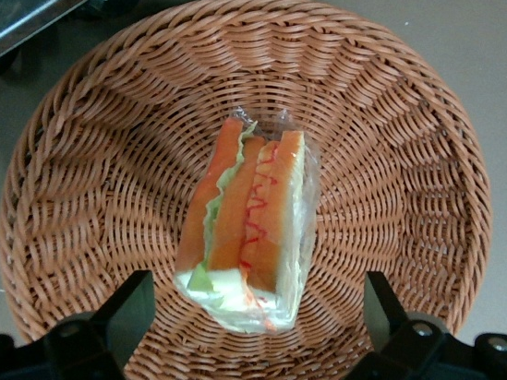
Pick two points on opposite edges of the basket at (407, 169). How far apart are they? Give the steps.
Physical span ≈ 28.2 cm
Edges: (4, 187), (489, 187)
Span in the image = 489 − 4 = 485 px
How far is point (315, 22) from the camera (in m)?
0.195
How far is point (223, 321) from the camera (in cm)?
16.2
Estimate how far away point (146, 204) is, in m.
0.239
